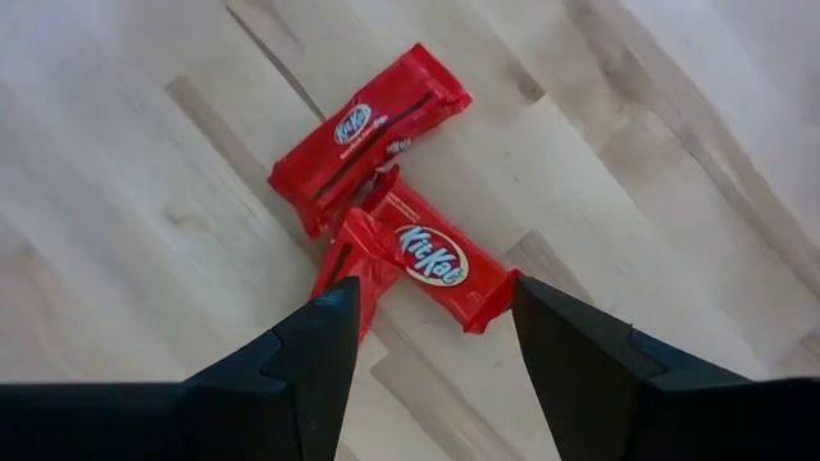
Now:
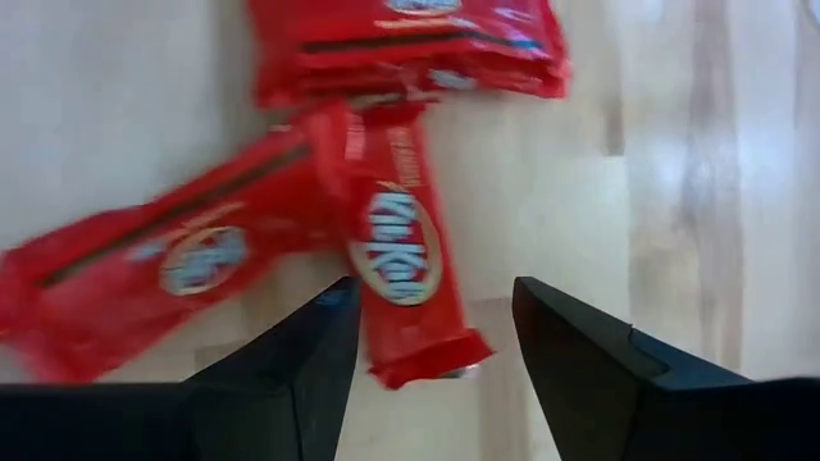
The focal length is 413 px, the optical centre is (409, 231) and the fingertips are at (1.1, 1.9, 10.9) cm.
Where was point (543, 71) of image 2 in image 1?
[446, 102]
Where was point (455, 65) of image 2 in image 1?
[394, 143]
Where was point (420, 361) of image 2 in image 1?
[488, 309]
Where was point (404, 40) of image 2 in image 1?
[359, 154]
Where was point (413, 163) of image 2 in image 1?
[409, 208]
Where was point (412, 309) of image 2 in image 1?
[464, 283]
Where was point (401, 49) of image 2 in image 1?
[361, 159]
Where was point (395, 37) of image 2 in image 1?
[353, 157]
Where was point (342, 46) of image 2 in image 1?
[333, 182]
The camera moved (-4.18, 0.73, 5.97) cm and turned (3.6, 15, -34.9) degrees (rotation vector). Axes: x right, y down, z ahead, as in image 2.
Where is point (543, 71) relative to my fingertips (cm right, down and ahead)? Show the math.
Match in image 1: (446, 102)
Lens distortion: small
Corrected for the turn = (446, 102) rotated by (-3.6, -15, 34.9) degrees = (402, 141)
Parallax in x = 402 − 543 = -141 px
Pixels from centre = 402 − 409 = -7 px
Depth = (focal length × move right − pixels from centre × move ahead) / parallax = (413 × (-4.18) − (-7) × 5.97) / (-141) = (-1726.34 − (-41.79)) / (-141) = -1684.55 / (-141) = 11.9 cm
Right of the camera = (x − centre x) × depth / focal length = (543 − 409) × 11.9 / 413 = 3.9 cm
Down from the camera = (y − centre y) × depth / focal length = (71 − 231) × 11.9 / 413 = -4.6 cm
Offset = (right, down, depth) − fingertips = (3.9, -4.6, 11.9) − (1.1, 1.9, 10.9) = (2.8, -6.5, 1.0) cm
Between the fingers? no
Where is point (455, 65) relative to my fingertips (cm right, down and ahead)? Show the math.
Match in image 1: (394, 143)
Lens distortion: small
Corrected for the turn = (394, 143) rotated by (-3.6, -15, 34.9) degrees = (337, 141)
Parallax in x = 337 − 455 = -118 px
Pixels from centre = 337 − 409 = -72 px
Depth = (focal length × move right − pixels from centre × move ahead) / parallax = (413 × (-4.18) − (-72) × 5.97) / (-118) = (-1726.34 − (-429.84)) / (-118) = -1296.5 / (-118) = 11.0 cm
Right of the camera = (x − centre x) × depth / focal length = (455 − 409) × 11.0 / 413 = 1.2 cm
Down from the camera = (y − centre y) × depth / focal length = (65 − 231) × 11.0 / 413 = -4.4 cm
Offset = (right, down, depth) − fingertips = (1.2, -4.4, 11.0) − (1.1, 1.9, 10.9) = (0.1, -6.3, 0.1) cm
Between the fingers? no
